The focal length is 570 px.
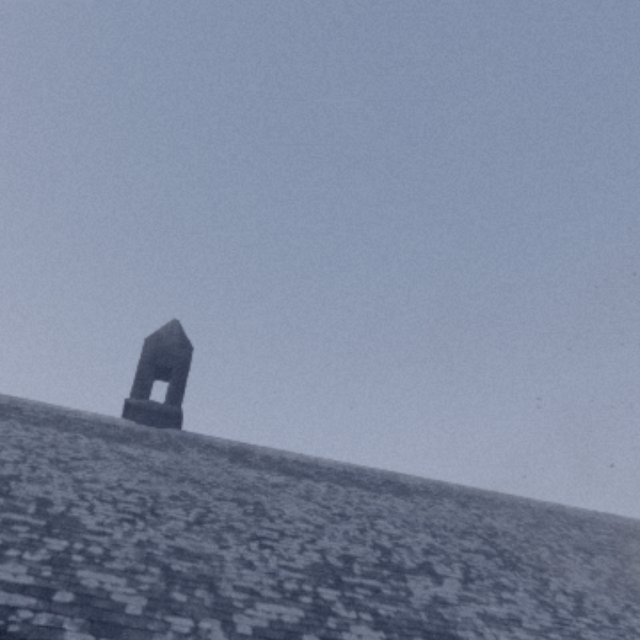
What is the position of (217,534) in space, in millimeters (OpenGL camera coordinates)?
(-2394, -4983, -12604)

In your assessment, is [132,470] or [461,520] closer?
[132,470]

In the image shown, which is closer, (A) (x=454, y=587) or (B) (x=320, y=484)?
(A) (x=454, y=587)

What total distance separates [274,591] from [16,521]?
17.9 feet

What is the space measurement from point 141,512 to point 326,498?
5.48m

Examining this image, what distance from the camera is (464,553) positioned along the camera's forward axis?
1488 cm

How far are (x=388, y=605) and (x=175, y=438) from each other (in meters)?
8.03

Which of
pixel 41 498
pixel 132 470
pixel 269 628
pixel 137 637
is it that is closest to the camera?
pixel 137 637

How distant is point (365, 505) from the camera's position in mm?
16123

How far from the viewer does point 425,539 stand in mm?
15072

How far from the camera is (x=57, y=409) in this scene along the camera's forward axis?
53.4 feet

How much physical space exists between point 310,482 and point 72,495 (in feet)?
22.9

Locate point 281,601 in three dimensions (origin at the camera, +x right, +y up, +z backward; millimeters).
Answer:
(-800, -5575, -10879)

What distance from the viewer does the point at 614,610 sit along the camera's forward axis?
14.1 m

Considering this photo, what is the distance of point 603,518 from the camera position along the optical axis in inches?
776

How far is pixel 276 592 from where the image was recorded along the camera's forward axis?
11101mm

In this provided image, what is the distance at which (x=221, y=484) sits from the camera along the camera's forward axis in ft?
49.5

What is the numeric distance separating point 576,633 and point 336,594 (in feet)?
17.4

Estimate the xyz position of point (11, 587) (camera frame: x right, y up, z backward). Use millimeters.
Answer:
(-5366, -4701, -8997)

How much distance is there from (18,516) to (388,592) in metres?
7.99

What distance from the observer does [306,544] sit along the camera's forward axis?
13.2 metres

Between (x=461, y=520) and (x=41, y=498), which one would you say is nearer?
(x=41, y=498)

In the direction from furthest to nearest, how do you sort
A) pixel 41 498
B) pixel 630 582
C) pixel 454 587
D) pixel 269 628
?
pixel 630 582
pixel 454 587
pixel 41 498
pixel 269 628
